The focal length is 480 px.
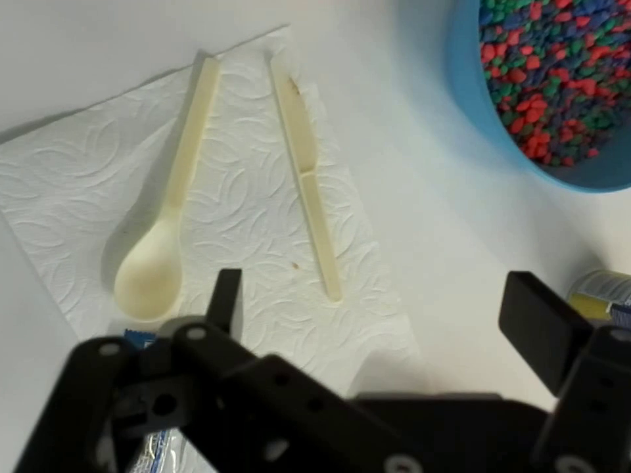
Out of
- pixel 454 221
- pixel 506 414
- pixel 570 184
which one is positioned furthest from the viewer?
pixel 454 221

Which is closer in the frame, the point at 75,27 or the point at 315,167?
the point at 75,27

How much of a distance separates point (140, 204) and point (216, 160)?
0.048m

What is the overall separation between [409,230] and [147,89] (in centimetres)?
18.0

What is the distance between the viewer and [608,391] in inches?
3.65

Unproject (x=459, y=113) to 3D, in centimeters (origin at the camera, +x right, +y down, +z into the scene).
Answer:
(9.1, -7.9, 31.7)

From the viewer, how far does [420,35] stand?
0.301 metres

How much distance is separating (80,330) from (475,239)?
0.834 ft

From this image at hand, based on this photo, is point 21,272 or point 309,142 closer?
point 21,272

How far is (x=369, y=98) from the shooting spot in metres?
0.295

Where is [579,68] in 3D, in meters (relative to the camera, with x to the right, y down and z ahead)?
(0.158, -0.101, 0.304)

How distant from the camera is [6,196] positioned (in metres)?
0.233

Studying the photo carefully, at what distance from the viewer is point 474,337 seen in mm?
347

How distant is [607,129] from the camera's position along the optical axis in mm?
316

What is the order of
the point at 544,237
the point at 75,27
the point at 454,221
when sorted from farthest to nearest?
the point at 544,237
the point at 454,221
the point at 75,27

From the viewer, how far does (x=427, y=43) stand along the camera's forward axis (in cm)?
30.3

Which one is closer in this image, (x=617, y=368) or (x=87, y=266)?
(x=617, y=368)

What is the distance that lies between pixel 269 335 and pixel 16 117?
0.181 meters

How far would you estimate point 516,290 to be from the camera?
0.155 metres

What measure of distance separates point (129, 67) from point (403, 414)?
0.227 meters

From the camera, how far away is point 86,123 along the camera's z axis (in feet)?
0.792

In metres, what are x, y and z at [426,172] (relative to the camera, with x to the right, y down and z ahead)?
(0.070, -0.041, 0.316)

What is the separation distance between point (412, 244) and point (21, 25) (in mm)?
251
